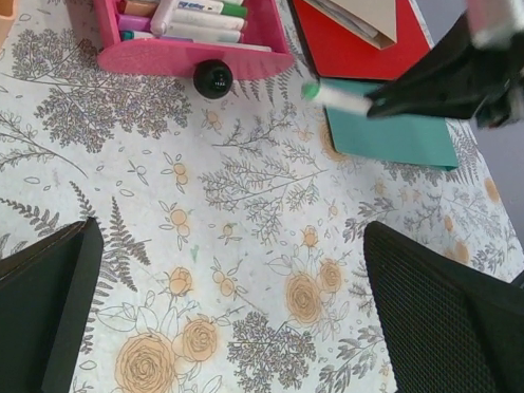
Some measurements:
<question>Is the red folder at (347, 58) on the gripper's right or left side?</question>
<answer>Right</answer>
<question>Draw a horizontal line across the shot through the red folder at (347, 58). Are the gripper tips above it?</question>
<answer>No</answer>
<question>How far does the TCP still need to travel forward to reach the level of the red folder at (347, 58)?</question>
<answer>340mm</answer>
